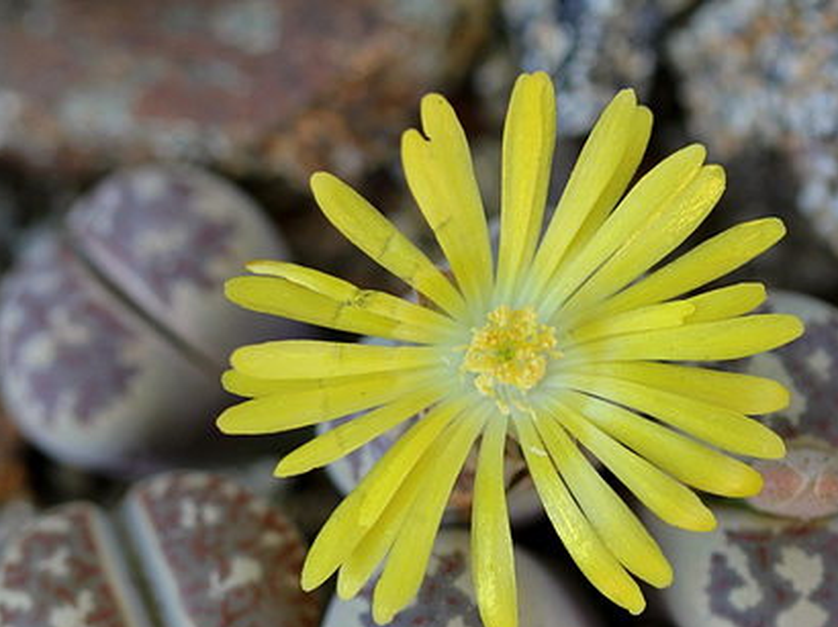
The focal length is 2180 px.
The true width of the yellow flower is 34 mm.
